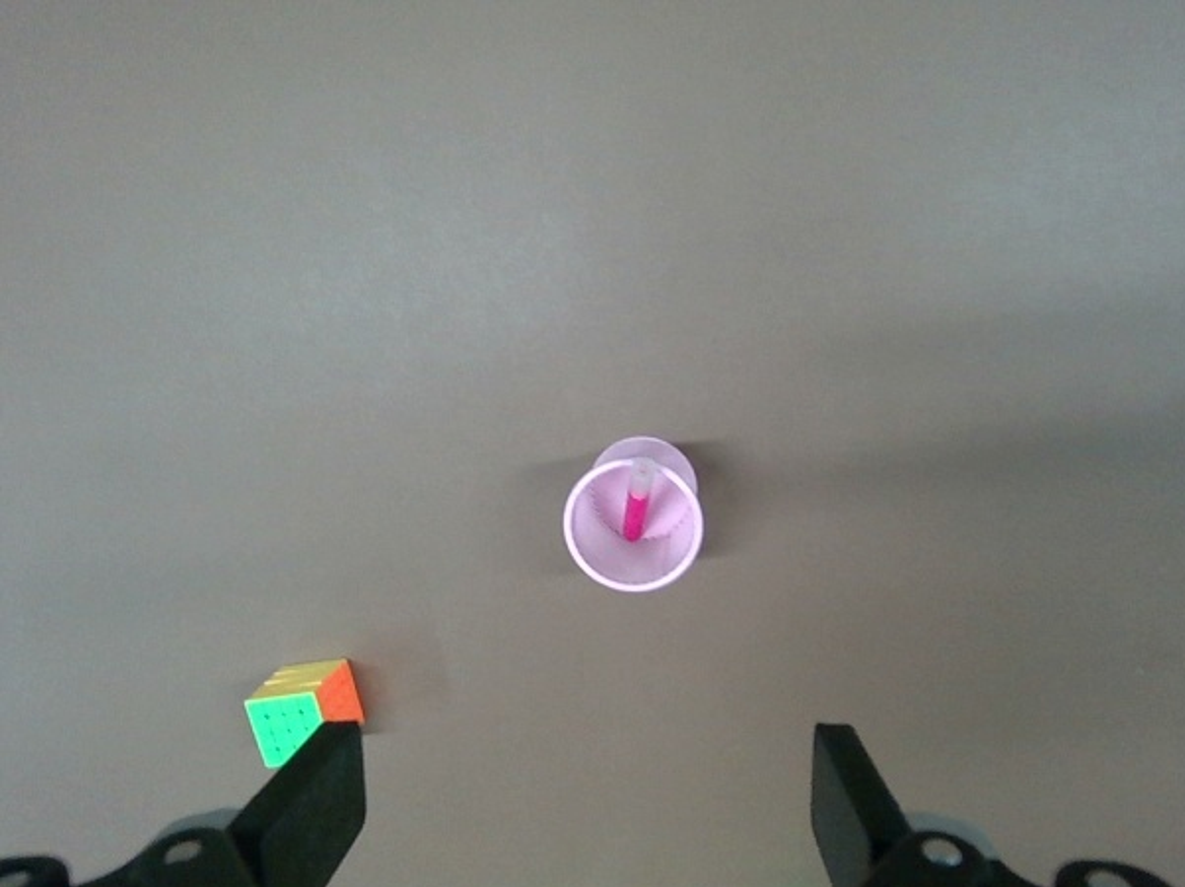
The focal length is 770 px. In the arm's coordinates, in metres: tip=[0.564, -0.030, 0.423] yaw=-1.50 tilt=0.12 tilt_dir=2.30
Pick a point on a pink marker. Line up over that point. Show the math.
Pink marker: pixel (641, 472)
Going straight down, the gripper lands at: (677, 471)
Offset right in the picture ≈ -0.017 m
Offset up in the picture ≈ 0.015 m
Picture right, in the arm's axes = (cos(yaw), sin(yaw)) = (cos(-1.50), sin(-1.50)) = (0.071, -0.997)
Picture up, in the arm's axes = (-sin(yaw), cos(yaw)) = (0.997, 0.071)
Move = offset right × picture right + offset up × picture up = -0.017 × (0.071, -0.997) + 0.015 × (0.997, 0.071) = (0.014, 0.018) m
New position = tip + move = (0.564, -0.030) + (0.014, 0.018) = (0.578, -0.012) m
Distance to move = √(0.014² + 0.018²) = 0.023 m
Lined up before moving (within 0.02 m)? 0.023 ≥ 0.02, so no
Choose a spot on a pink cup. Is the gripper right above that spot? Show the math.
Pink cup: pixel (651, 562)
Going straight down, the gripper lands at: (677, 471)
Offset right in the picture ≈ -0.016 m
Offset up in the picture ≈ -0.058 m
Picture right, in the arm's axes = (cos(yaw), sin(yaw)) = (cos(-1.50), sin(-1.50)) = (0.071, -0.997)
Picture up, in the arm's axes = (-sin(yaw), cos(yaw)) = (0.997, 0.071)
Move = offset right × picture right + offset up × picture up = -0.016 × (0.071, -0.997) + (-0.058) × (0.997, 0.071) = (-0.059, 0.012) m
New position = tip + move = (0.564, -0.030) + (-0.059, 0.012) = (0.505, -0.018) m
Distance to move = √((-0.059)² + 0.012²) = 0.060 m
Lined up (within 0.02 m)? 0.060 ≥ 0.02, so no
